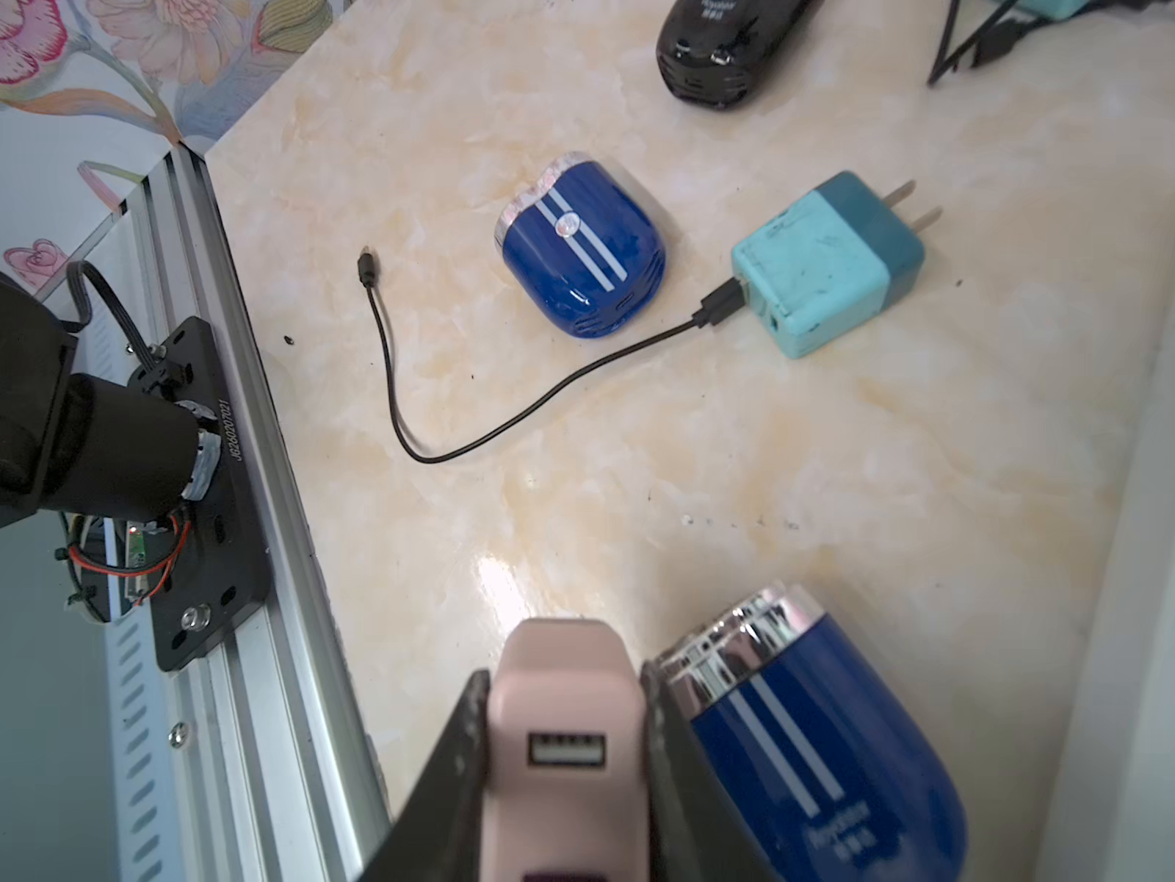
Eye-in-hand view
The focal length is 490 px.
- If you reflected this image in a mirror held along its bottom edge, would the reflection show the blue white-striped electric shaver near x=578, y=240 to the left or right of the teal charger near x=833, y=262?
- Left
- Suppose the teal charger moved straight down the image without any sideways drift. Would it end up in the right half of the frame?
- Yes
